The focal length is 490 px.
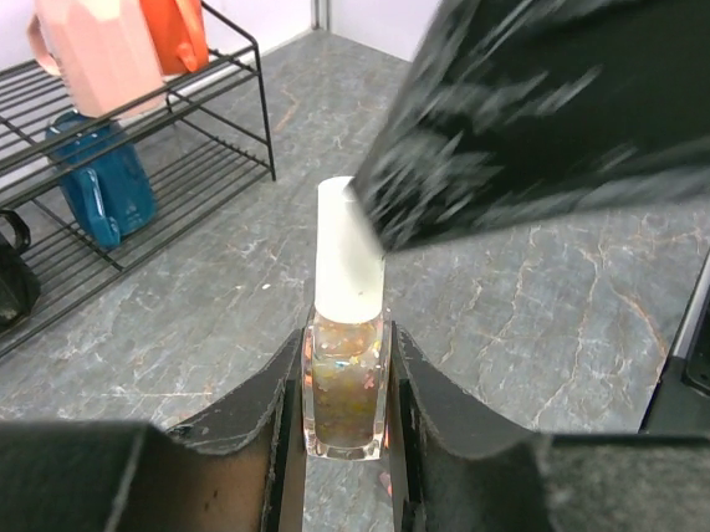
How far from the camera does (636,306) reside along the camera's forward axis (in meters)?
0.492

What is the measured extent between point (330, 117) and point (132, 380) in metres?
0.448

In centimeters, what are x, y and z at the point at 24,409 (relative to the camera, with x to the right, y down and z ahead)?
(-27.5, 11.9, 39.9)

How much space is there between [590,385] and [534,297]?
0.337 ft

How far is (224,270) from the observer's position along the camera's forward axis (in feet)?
1.661

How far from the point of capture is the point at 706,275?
52.1 centimetres

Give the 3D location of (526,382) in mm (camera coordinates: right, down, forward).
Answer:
(153, 104, 431)

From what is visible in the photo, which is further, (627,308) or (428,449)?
(627,308)

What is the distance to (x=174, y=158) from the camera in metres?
0.626

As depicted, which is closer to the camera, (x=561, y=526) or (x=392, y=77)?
(x=561, y=526)

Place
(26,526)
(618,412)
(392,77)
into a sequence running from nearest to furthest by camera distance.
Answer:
(26,526), (618,412), (392,77)

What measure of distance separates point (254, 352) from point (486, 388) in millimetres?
211

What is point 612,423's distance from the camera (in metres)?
0.408

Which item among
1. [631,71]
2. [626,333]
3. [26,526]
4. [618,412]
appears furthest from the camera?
[626,333]

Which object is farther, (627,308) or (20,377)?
(627,308)

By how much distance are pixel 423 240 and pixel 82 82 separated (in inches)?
17.21

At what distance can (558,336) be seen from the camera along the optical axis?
1.524 feet

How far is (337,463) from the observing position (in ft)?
1.245

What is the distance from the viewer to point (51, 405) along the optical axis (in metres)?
0.402

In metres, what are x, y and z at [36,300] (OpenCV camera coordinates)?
(-0.301, 0.032, 0.456)

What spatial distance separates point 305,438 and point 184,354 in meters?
0.355

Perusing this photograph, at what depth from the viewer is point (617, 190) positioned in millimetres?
61

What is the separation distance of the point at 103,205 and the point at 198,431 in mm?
470
